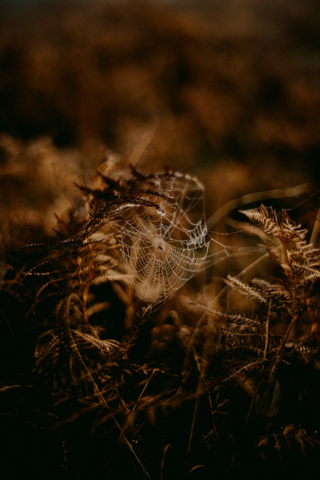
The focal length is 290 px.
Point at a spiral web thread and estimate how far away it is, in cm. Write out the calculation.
Location: (165, 238)
Edge pixels: (146, 301), (184, 174)
Size in pixels = sqrt((184 - 146)**2 + (301 - 174)**2) = 133 px
Physical size ~ 25.0 cm
Depth = focal length * physical size / size in pixels = 290 * 25.0 / 133 = 54.5 cm
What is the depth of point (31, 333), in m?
0.372
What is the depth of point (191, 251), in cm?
65.4
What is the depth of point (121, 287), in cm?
49.4
